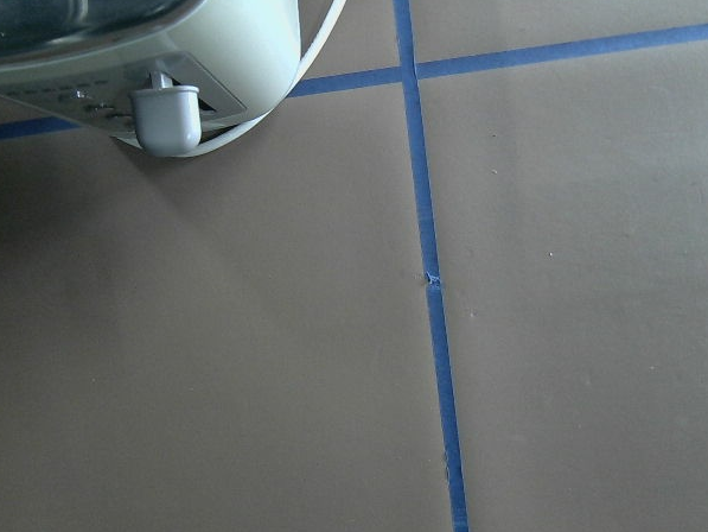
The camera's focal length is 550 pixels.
The spot at pixel <555, 322> appears at a camera distance of 35 cm.
The depth of the spot at pixel <364, 12> is 35 cm.
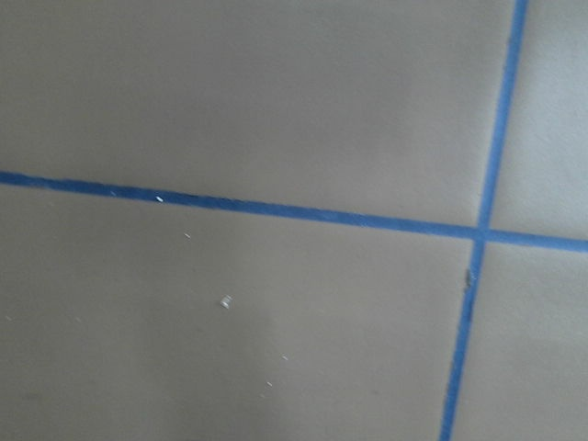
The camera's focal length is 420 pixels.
The spot at pixel <315, 313> appears at a camera distance of 33 cm.
The depth of the spot at pixel <293, 201> is 32 cm.
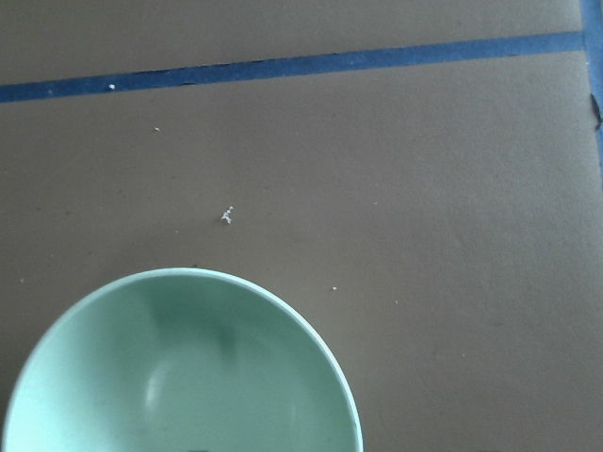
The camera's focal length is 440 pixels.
The spot at pixel <499, 391> appears at a camera distance of 21 cm.
The depth of the spot at pixel <544, 438> is 20 cm.
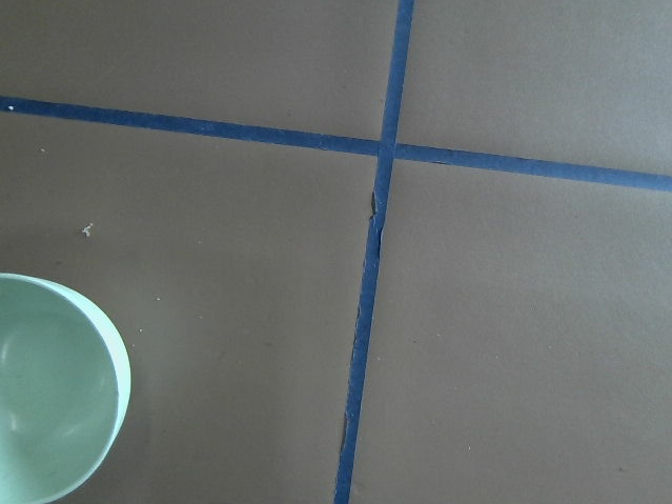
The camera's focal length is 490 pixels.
The spot at pixel <399, 386> appears at a camera distance of 32 cm.
The depth of the spot at pixel <181, 447> is 33 cm.
